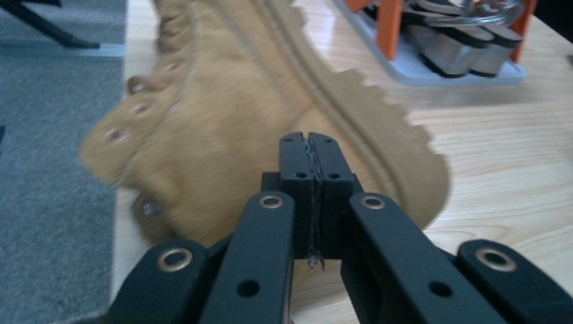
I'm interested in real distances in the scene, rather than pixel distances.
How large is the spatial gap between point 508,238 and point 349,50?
261 millimetres

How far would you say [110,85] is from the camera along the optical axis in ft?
3.416

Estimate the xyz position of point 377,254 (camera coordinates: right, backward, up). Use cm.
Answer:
(1.9, -6.0, -1.9)

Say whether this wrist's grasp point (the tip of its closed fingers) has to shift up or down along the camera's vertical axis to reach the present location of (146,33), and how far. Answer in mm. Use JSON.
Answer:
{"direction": "up", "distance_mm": 133}

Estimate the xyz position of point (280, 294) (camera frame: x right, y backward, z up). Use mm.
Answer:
(-1, -50, -23)

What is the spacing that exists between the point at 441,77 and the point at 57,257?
2.895 ft

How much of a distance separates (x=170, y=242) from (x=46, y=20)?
1.341m

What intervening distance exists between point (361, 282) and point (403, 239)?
0.060 ft

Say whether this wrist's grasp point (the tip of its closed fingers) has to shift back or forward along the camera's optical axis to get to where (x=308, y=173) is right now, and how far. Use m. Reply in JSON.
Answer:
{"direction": "back", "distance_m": 0.026}

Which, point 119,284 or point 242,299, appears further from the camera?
point 119,284

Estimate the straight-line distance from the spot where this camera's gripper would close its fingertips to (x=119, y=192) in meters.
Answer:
0.143

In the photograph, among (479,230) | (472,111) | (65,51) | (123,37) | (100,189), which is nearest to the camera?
(479,230)

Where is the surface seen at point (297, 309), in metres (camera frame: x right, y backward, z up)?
(0.007, -0.174, -0.088)

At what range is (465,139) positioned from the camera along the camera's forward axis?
312 millimetres

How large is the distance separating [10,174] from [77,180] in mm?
161

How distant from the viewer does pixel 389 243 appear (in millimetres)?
61

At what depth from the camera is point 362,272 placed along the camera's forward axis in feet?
0.244

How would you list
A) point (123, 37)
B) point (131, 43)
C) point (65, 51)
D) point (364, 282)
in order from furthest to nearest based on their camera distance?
point (123, 37) > point (65, 51) > point (131, 43) > point (364, 282)

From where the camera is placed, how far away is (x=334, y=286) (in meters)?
0.187

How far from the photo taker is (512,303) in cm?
4.9

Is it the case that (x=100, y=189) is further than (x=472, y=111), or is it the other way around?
(x=100, y=189)

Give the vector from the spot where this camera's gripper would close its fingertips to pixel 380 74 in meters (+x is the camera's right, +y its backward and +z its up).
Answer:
(0.103, -0.238, 0.106)

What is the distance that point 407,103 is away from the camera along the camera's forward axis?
32.8 centimetres

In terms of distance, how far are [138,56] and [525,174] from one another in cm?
40.2

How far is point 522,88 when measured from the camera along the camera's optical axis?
41.9 centimetres

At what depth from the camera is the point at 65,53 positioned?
3.535 feet

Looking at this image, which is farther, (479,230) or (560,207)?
(560,207)
